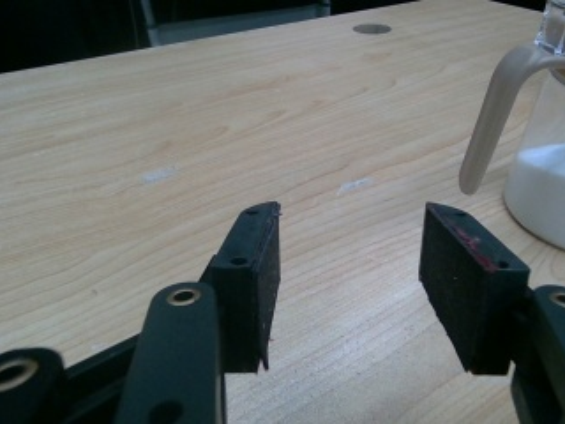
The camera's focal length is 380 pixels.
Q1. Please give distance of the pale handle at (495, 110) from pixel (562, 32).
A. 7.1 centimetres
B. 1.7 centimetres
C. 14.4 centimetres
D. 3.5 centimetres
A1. D

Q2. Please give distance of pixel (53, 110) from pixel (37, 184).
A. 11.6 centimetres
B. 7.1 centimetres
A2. A

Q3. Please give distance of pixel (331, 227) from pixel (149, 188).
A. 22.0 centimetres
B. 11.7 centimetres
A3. B

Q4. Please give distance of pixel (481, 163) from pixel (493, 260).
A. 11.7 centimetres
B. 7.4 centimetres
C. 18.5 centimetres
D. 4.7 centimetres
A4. A

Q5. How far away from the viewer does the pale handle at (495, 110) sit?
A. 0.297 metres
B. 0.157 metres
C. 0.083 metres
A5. B

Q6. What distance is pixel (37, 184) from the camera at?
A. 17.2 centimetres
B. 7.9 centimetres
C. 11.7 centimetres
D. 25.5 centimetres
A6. D

